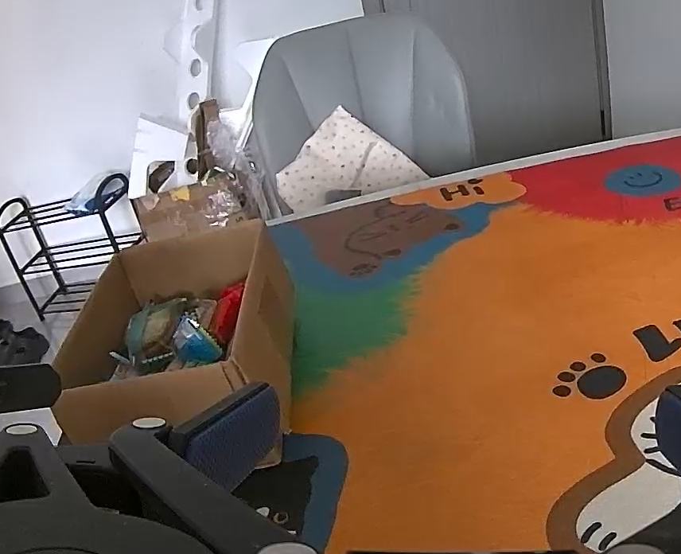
(1) Of pixel (538, 17) and the box @ (176, 397), which lies nearer to the camera? Reply in plain English.
Solution: Closer: the box @ (176, 397)
(2) How far apart are the box @ (176, 397) and the mat @ (484, 324) in real space, point to point? [millimeters] Reply in plain English.
Solution: approx 256 mm
(3) what depth is the mat @ (484, 324) at
[millimeters] Reply in plain English.
Solution: I'd estimate 482 mm.
(4) Pixel (347, 404) is how far from the camera? [millimeters] Reply in plain English.
Solution: Roughly 444 mm from the viewpoint.
(5) In this image, which is closer: pixel (564, 161) or pixel (3, 450)? Reply in plain English.
Solution: The closer one is pixel (3, 450).
(6) Pixel (116, 468) further away than pixel (186, 130)? Reply YES or NO.
Solution: NO
(7) Give me the direct distance from pixel (116, 468) to pixel (347, 404). [millimeters] Reply in plain English.
Solution: 366 mm or so.
